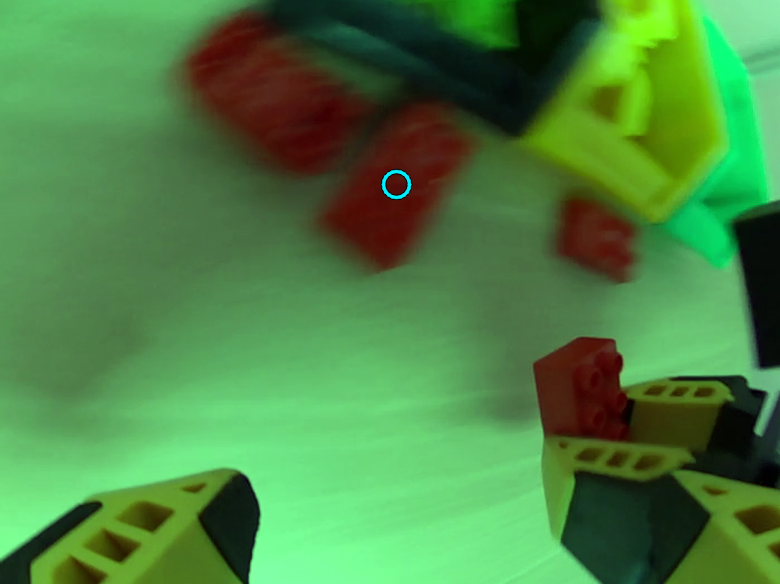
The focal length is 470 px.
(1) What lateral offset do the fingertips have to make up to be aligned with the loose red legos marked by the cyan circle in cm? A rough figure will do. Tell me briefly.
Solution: 2 centimetres to the left, roughly.
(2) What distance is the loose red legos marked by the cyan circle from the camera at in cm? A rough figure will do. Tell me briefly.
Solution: The camera is 16 centimetres from the loose red legos marked by the cyan circle.
